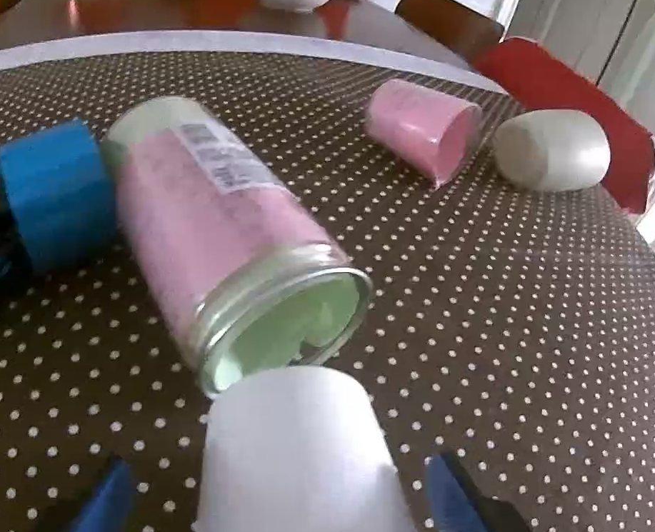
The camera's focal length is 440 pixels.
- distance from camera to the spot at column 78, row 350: 160 millimeters
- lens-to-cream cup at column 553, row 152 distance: 319 millimeters
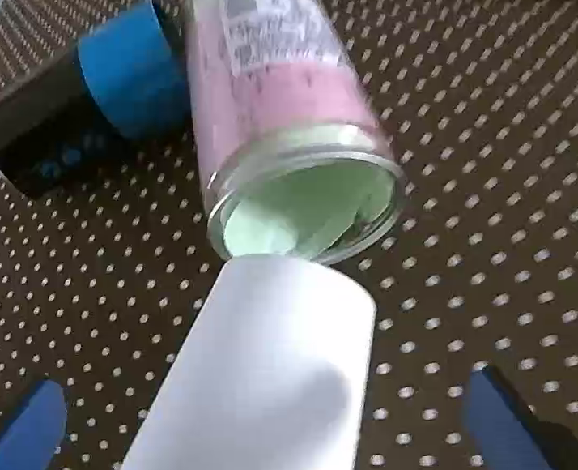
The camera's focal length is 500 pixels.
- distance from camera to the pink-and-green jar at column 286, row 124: 150 millimeters
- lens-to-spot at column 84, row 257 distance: 238 millimeters
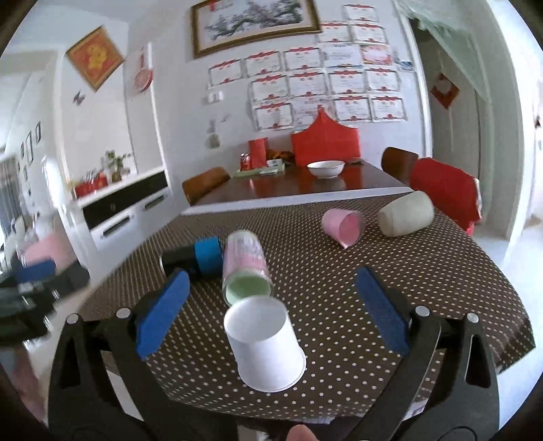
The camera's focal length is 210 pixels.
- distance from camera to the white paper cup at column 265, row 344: 132 millimeters
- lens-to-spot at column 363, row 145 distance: 1334 millimeters
